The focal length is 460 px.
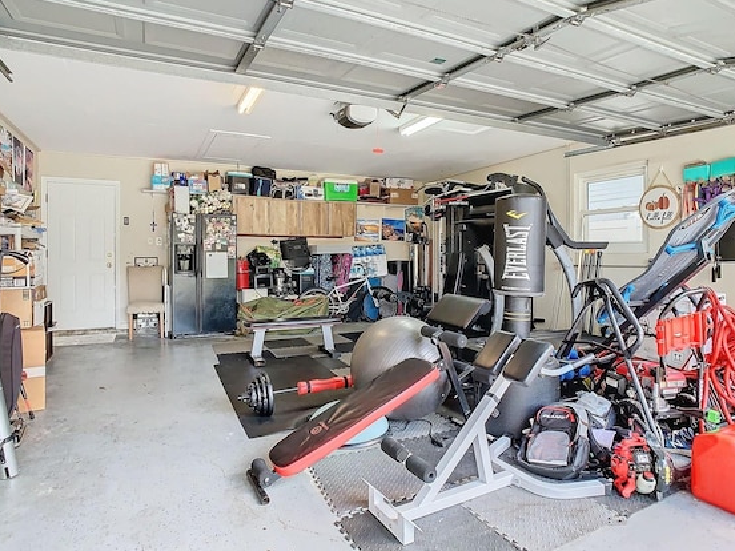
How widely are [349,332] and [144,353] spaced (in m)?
3.02

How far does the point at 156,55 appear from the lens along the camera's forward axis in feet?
8.67

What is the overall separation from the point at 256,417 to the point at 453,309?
1745mm

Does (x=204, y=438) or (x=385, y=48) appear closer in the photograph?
(x=385, y=48)

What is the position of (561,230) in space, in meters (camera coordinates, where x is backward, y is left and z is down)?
(-3.46, -1.47, -0.34)

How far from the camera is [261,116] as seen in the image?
5.07 m

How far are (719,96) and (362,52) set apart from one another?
2.86 meters

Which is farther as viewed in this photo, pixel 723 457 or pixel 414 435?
pixel 414 435

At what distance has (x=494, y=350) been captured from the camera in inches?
90.2

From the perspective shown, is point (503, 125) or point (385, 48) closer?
point (385, 48)

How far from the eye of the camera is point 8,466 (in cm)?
261

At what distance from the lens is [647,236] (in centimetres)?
537

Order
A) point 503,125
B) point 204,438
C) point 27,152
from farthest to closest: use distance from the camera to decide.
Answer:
1. point 27,152
2. point 503,125
3. point 204,438

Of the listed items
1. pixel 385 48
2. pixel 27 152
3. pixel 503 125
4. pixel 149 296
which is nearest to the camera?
pixel 385 48

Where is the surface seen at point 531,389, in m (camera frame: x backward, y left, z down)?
(-2.92, -1.05, 0.73)

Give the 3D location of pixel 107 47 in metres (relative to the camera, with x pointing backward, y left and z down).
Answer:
(-2.54, 1.44, -1.26)

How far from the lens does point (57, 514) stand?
2.27 m

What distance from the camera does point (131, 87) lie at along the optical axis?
4140 mm

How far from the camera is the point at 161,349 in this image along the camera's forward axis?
6.10 metres

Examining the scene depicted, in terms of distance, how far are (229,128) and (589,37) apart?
423 centimetres

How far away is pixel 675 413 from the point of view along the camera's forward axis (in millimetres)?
3043

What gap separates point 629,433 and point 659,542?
2.23ft

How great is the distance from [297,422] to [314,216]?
17.0 ft
